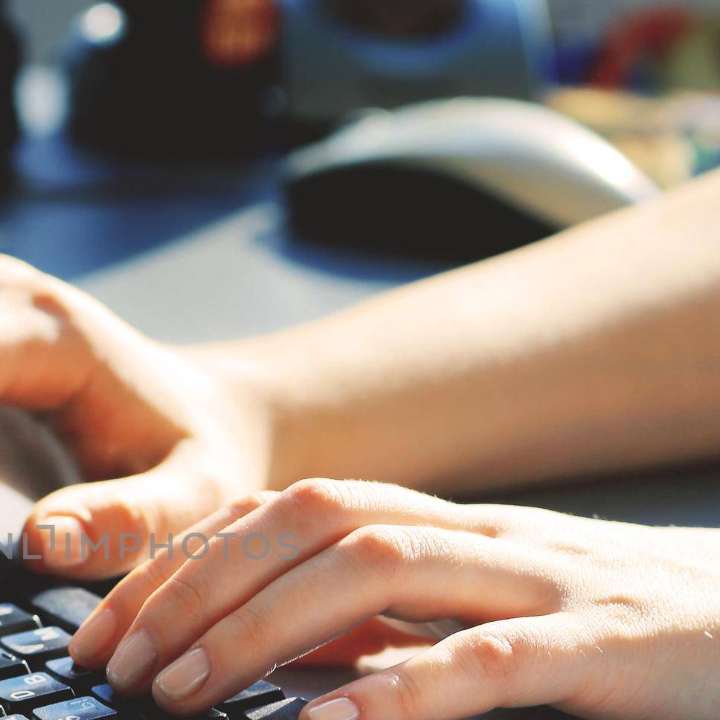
| breadth of the silver computer mouse | 0.048 m |
| length estimate for the silver computer mouse | 0.111 m |
| measured depth of the silver computer mouse | 0.730 m |
